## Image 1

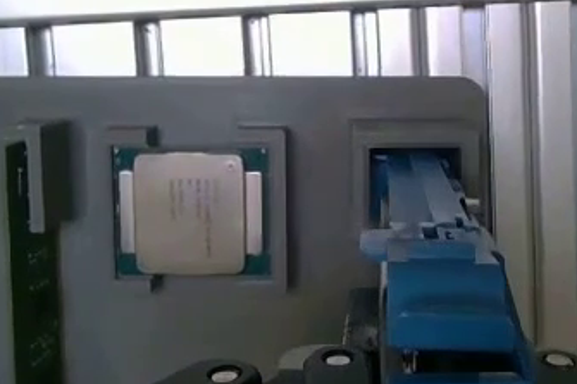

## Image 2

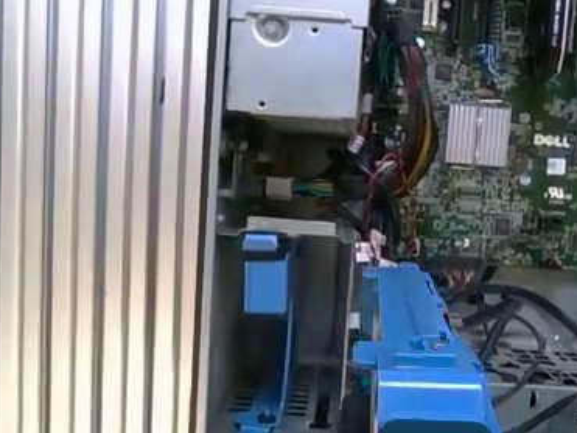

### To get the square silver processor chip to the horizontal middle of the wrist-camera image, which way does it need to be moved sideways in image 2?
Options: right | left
left

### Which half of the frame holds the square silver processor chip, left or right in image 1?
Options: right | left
left

